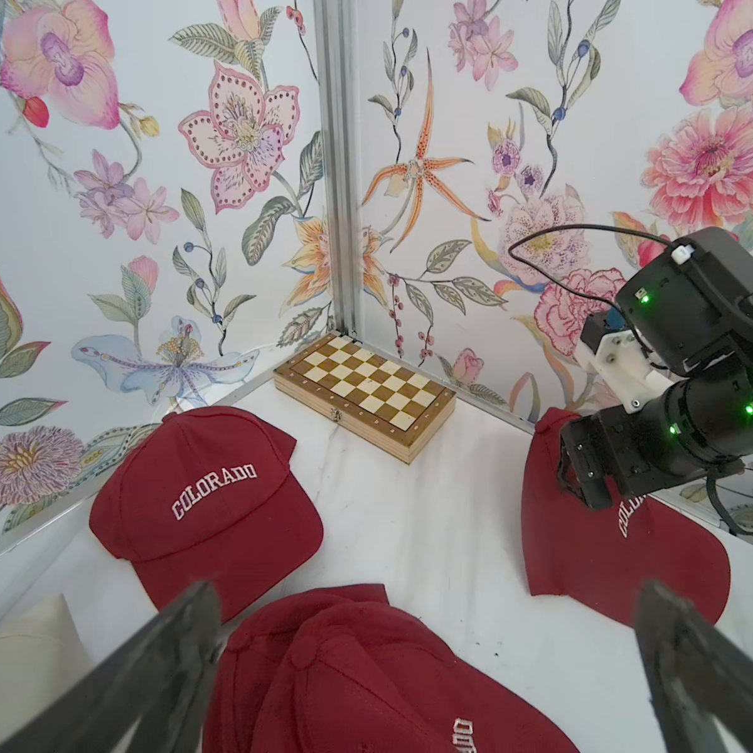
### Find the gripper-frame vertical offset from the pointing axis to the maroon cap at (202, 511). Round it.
down 21 centimetres

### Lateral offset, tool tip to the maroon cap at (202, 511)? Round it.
left 22 centimetres

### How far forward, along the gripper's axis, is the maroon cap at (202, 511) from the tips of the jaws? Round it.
24 centimetres

